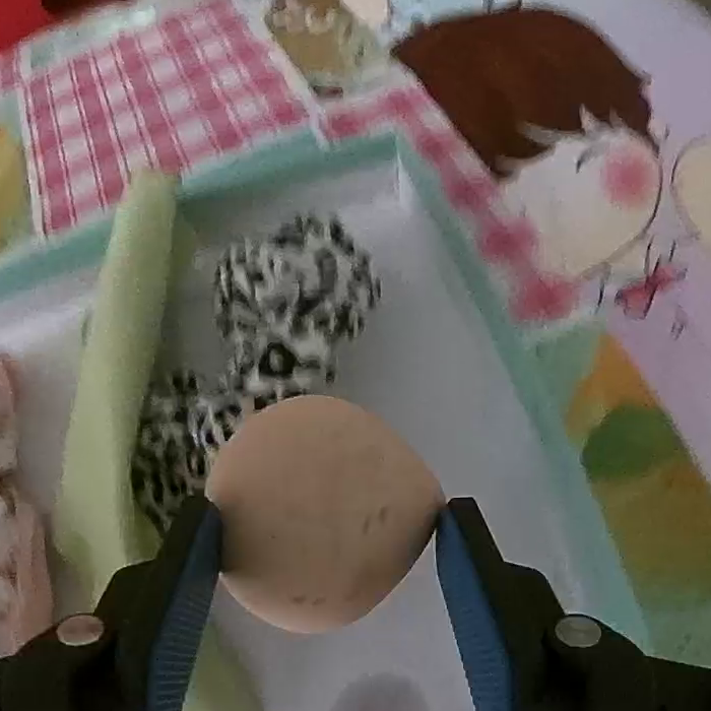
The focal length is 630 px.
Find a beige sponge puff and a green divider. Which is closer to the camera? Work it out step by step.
Beige sponge puff: at (323, 512), depth ≈ 11.3 cm
Green divider: at (118, 344), depth ≈ 16.7 cm
Compare the depths: 11.3 < 16.7
Answer: beige sponge puff
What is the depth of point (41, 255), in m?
0.20
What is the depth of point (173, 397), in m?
0.16
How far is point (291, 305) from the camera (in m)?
0.16
